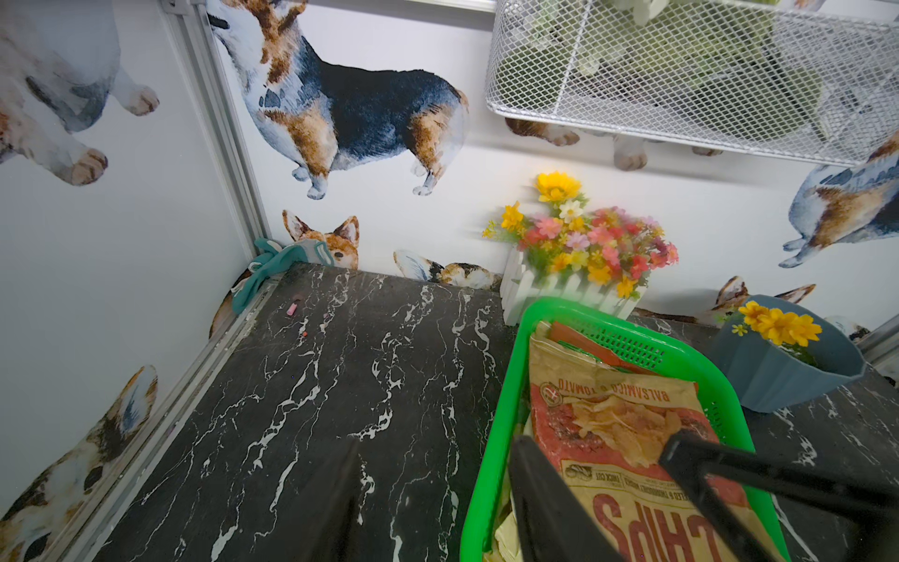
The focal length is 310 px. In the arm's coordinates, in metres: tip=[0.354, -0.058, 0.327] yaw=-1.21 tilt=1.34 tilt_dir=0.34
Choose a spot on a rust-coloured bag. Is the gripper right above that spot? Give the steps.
Rust-coloured bag: at (578, 338)
Where the gripper would land: below the image
Offset right in the image ≈ 0.225 m
Offset up in the image ≈ 0.246 m
Image right, in the arm's axes = (cos(yaw), sin(yaw)) = (cos(-1.21), sin(-1.21)) = (0.353, -0.936)
Image up, in the arm's axes = (-sin(yaw), cos(yaw)) = (0.936, 0.353)
Move = offset right × image right + offset up × image up = 0.225 × (0.353, -0.936) + 0.246 × (0.936, 0.353) = (0.310, -0.124) m
New position = tip + move = (0.354, -0.058) + (0.310, -0.124) = (0.664, -0.182) m
Distance to move = √(0.310² + (-0.124)²) = 0.334 m
Lined up (within 0.02 m)? 0.334 ≥ 0.02, so no
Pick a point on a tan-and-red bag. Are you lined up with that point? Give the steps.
Tan-and-red bag: at (627, 438)
Where the gripper would land: below the image
Offset right in the image ≈ 0.233 m
Offset up in the image ≈ 0.114 m
Image right, in the arm's axes = (cos(yaw), sin(yaw)) = (cos(-1.21), sin(-1.21)) = (0.353, -0.936)
Image up, in the arm's axes = (-sin(yaw), cos(yaw)) = (0.936, 0.353)
Move = offset right × image right + offset up × image up = 0.233 × (0.353, -0.936) + 0.114 × (0.936, 0.353) = (0.189, -0.178) m
New position = tip + move = (0.354, -0.058) + (0.189, -0.178) = (0.543, -0.236) m
Distance to move = √(0.189² + (-0.178)²) = 0.260 m
Lined up (within 0.02 m)? 0.260 ≥ 0.02, so no
